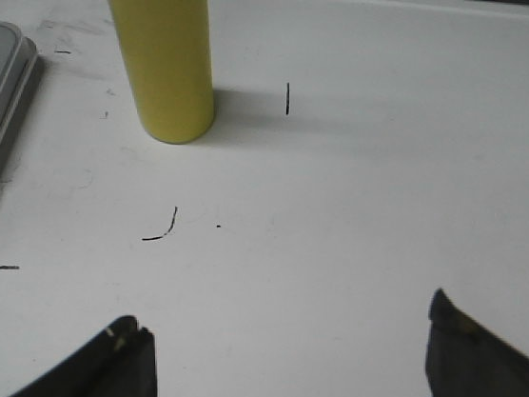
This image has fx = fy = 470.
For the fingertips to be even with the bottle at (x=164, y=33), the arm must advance 9 inches.
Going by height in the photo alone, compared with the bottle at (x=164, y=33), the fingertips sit lower.
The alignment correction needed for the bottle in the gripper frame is 3 inches left and 3 inches up.
